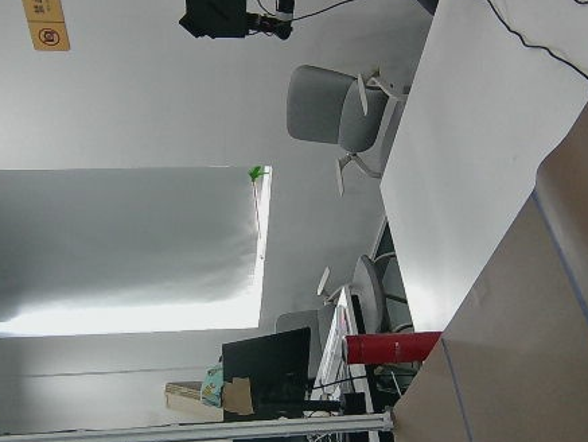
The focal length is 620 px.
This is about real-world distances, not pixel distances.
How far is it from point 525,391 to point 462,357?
8.08 inches

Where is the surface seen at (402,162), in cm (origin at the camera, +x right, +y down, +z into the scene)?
(28.5, -15.3, 164.2)

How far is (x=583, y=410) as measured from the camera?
2.330 feet

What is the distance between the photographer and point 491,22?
114.6 cm

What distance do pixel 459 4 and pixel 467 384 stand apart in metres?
0.750

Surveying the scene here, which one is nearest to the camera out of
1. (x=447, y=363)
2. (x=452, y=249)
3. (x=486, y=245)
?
(x=447, y=363)

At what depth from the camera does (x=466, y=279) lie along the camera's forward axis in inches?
49.76

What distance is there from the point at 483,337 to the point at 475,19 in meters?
0.618

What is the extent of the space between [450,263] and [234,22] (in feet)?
2.219

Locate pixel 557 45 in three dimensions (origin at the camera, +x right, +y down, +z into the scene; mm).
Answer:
(390, -260, 938)

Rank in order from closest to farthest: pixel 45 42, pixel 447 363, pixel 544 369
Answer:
pixel 544 369, pixel 447 363, pixel 45 42

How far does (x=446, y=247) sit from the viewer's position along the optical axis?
136.3 centimetres

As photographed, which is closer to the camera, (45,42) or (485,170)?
(485,170)

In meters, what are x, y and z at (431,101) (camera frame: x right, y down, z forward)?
(0.314, -0.272, 1.442)

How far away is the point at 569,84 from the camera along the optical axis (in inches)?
35.76

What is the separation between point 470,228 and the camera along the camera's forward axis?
1.247 m

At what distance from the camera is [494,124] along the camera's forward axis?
1139mm

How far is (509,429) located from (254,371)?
144.1 cm

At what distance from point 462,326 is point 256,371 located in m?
1.313

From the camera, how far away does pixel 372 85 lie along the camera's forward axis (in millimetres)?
2614

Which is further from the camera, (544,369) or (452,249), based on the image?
(452,249)

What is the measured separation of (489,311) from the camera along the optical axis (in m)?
0.939
